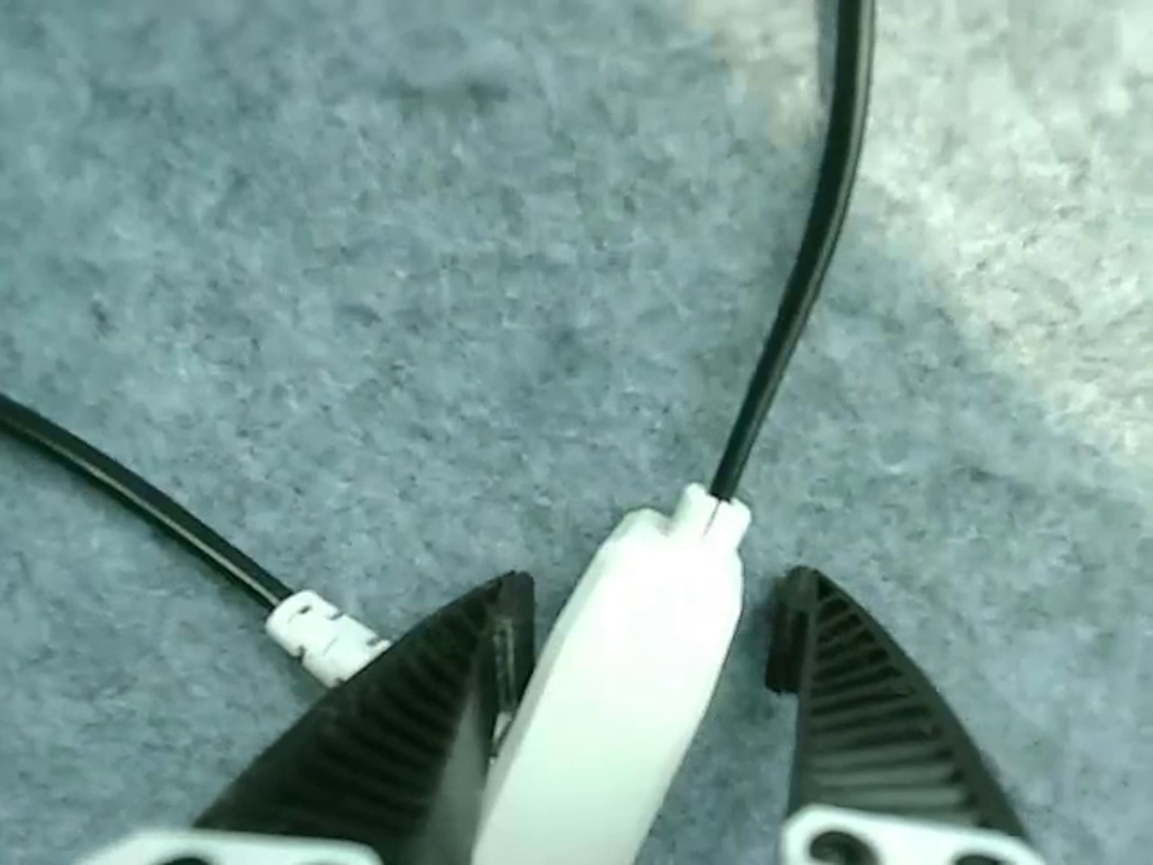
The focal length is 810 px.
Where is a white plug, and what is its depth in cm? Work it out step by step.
Location: (618, 694)
Endpoints: (541, 655), (699, 724)
Span in pixels = sqrt((699 - 541)**2 + (724 - 655)**2) = 172 px
Physical span ~ 2.2 cm
Distance from the camera = focal length * physical span / span in pixels = 810 * 2.2 / 172 = 10.4 cm
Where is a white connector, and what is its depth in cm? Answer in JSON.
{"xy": [334, 647], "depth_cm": 12.1}
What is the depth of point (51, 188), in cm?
12.2
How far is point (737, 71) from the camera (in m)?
0.11
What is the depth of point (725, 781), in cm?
13.1
